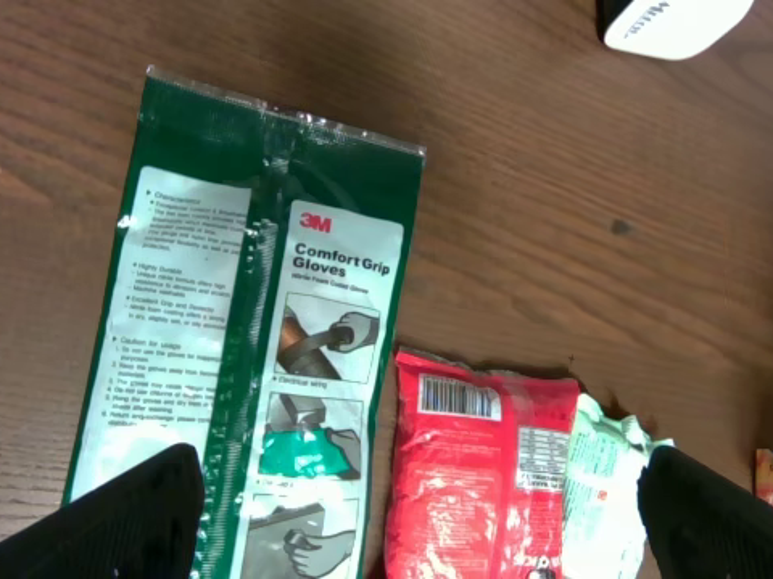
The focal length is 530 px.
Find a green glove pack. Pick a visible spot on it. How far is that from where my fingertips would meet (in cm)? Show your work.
Where the fingertips would meet: at (412, 476), depth ~ 9.5 cm
Green glove pack: at (264, 224), depth ~ 25.2 cm
Forward = object depth - fingertip depth = 25.2 - 9.5 = 15.7 cm
Right of the fingertips ~ -7.3 cm
Down from the fingertips ~ -6.6 cm
Straight-line distance = sqrt(forward**2 + right**2 + down**2) = sqrt(15.7**2 + (-7.3)**2 + (-6.6)**2) = 18.5 cm
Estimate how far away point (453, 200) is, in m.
0.31
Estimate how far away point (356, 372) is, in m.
0.26
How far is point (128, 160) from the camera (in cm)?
24.5
